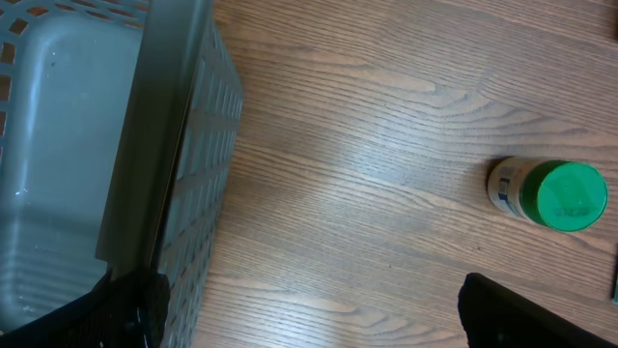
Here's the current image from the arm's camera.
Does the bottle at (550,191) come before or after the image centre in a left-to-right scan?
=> after
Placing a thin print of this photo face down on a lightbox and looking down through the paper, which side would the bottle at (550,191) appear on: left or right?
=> left
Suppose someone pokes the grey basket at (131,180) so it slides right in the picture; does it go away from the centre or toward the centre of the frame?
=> toward the centre
